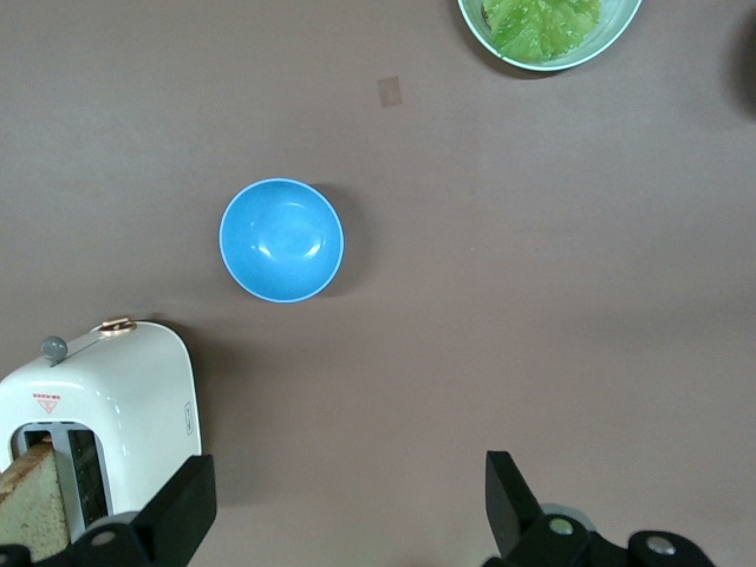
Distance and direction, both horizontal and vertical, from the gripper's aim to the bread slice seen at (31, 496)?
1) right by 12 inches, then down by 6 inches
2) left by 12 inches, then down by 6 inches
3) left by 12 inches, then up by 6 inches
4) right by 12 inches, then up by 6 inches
2
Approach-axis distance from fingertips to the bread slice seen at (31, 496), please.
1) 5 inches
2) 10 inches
2
